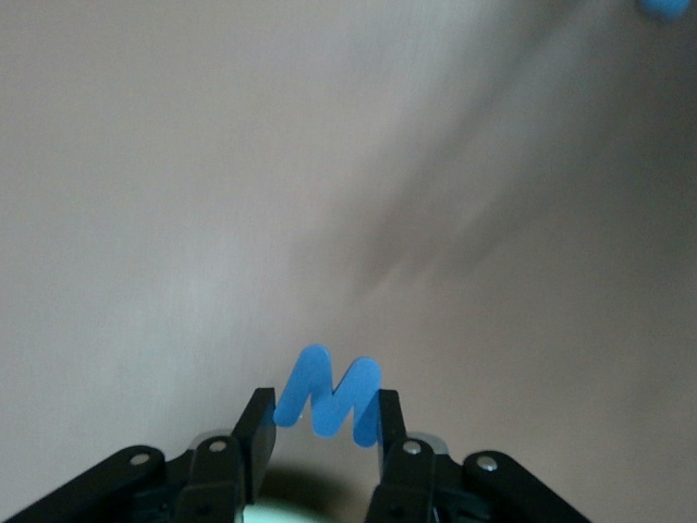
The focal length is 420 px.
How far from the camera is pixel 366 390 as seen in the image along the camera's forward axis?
0.491 feet

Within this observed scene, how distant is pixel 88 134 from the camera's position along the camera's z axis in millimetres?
220

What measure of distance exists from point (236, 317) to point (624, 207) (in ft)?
0.734

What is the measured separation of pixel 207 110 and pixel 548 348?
23.1 centimetres

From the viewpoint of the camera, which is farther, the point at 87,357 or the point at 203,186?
the point at 87,357

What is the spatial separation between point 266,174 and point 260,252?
4.2 centimetres

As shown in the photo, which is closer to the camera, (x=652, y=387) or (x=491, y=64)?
(x=491, y=64)

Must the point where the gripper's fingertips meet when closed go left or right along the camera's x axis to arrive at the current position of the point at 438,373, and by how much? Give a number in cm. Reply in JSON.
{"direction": "right", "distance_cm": 6.1}

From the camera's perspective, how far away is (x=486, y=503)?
101 mm

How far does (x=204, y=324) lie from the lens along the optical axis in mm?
242

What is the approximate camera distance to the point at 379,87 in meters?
0.216

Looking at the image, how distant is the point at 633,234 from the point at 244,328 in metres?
0.224

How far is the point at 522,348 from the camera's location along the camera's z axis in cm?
24.5

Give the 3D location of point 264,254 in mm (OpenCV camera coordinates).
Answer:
(-48, -6, 233)

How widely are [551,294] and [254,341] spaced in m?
0.172

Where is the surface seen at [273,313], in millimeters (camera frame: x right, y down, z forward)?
(-44, 27, 241)

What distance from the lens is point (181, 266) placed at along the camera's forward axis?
235 millimetres

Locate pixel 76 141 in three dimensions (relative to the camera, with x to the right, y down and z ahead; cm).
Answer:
(-14.5, -6.6, 22.1)

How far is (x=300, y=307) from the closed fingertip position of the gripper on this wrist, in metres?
0.087

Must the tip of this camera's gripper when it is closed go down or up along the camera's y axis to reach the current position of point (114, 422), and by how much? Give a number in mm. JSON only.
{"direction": "down", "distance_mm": 33}

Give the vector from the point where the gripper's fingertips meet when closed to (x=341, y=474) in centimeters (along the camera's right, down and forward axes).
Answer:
(0.4, 6.7, 9.7)

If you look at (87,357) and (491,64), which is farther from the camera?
(87,357)

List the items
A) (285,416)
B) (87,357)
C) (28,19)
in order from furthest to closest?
1. (87,357)
2. (28,19)
3. (285,416)

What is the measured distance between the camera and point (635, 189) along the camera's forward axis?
0.743 feet

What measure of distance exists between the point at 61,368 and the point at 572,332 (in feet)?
0.986

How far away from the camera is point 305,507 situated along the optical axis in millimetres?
266

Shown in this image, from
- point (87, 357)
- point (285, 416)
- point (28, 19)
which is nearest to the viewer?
point (285, 416)
